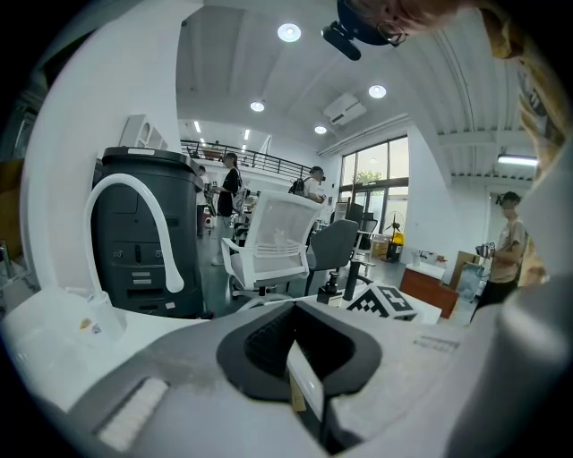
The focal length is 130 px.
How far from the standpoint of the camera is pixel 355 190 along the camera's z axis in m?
5.162

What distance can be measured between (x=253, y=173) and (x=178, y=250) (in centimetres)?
580.8

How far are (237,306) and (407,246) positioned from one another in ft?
14.266

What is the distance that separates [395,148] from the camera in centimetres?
356.6

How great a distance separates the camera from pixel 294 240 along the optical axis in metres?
0.892

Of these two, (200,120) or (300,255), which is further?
(200,120)

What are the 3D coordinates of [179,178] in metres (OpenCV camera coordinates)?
(-0.535, -0.258, 0.522)

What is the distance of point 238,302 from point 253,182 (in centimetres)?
562.9

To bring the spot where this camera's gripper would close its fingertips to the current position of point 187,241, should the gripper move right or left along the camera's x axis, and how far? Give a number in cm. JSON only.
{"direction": "left", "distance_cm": 54.2}

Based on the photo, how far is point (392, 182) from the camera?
3.761 meters

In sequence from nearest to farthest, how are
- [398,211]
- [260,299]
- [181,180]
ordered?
[181,180] < [260,299] < [398,211]

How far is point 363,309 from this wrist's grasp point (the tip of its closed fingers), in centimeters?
13.1

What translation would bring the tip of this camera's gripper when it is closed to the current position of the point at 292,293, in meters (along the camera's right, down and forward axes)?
(0.019, 0.588, 1.195)

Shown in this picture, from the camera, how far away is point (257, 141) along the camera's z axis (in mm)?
5331

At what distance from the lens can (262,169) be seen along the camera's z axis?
5658 millimetres

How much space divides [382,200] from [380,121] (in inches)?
108.20

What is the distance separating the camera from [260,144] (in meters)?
5.453

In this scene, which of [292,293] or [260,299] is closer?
[260,299]

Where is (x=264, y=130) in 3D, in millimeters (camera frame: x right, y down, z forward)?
(-1058, -4276, 4843)

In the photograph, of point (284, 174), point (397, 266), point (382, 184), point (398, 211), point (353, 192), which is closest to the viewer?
point (397, 266)

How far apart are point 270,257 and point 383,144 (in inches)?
232.93

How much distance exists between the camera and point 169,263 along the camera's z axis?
0.160 m

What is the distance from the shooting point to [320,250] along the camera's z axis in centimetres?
94.4

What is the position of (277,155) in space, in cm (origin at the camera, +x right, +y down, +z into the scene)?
(-53.9, -351.6, 570.2)

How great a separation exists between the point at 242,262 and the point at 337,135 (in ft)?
21.556

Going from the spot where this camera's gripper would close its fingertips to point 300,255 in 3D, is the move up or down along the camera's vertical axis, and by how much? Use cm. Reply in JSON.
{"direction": "down", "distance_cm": 12.0}

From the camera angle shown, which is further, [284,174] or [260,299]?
[284,174]
